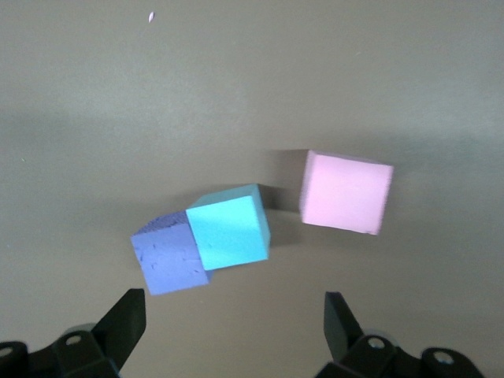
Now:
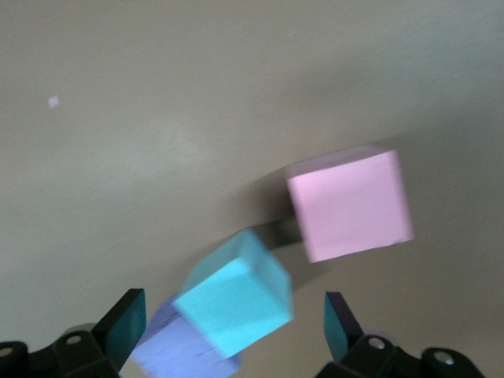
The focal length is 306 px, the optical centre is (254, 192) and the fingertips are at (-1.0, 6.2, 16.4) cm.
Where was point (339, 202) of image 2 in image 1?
[339, 186]
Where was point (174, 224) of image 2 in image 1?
[201, 157]
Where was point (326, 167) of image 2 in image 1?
[342, 158]
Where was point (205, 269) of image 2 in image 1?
[215, 199]
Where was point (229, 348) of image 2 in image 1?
[209, 263]
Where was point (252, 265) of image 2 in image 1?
[255, 207]
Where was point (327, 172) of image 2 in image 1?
[342, 162]
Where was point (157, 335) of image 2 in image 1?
[159, 231]
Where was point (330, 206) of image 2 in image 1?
[332, 186]
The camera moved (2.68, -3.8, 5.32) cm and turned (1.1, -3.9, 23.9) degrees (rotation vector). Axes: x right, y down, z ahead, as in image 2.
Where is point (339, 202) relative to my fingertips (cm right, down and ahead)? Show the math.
In image 1: (339, 186)
Lens distortion: small
Without the rotation = (339, 186) rotated by (-1.1, 3.9, -23.9) degrees = (352, 153)
Parallax in y = 153 − 202 = -49 px
Pixels from centre = 153 − 192 = -39 px
Depth = (focal length × move down − pixels from centre × move ahead) / parallax = (306 × (-3.8) − (-39) × 5.32) / (-49) = (-1162.8 − (-207.48)) / (-49) = -955.32 / (-49) = 19.5 cm
Right of the camera = (x − centre x) × depth / focal length = (339 − 254) × 19.5 / 306 = 5.4 cm
Down from the camera = (y − centre y) × depth / focal length = (202 − 192) × 19.5 / 306 = 0.6 cm
Offset = (right, down, depth) − fingertips = (5.4, 0.6, 19.5) − (-1.0, 6.2, 16.4) = (6.4, -5.6, 3.1) cm
Would the fingertips close on that exact spot? no
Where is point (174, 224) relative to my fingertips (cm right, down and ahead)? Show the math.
In image 1: (201, 157)
Lens distortion: small
Without the rotation = (201, 157) rotated by (-1.1, 3.9, -23.9) degrees = (213, 183)
Parallax in y = 183 − 224 = -41 px
Pixels from centre = 183 − 192 = -9 px
Depth = (focal length × move down − pixels from centre × move ahead) / parallax = (306 × (-3.8) − (-9) × 5.32) / (-41) = (-1162.8 − (-47.88)) / (-41) = -1114.92 / (-41) = 27.2 cm
Right of the camera = (x − centre x) × depth / focal length = (174 − 254) × 27.2 / 306 = -7.1 cm
Down from the camera = (y − centre y) × depth / focal length = (224 − 192) × 27.2 / 306 = 2.8 cm
Offset = (right, down, depth) − fingertips = (-7.1, 2.8, 27.2) − (-1.0, 6.2, 16.4) = (-6.1, -3.4, 10.8) cm
Would the fingertips close on that exact spot? no
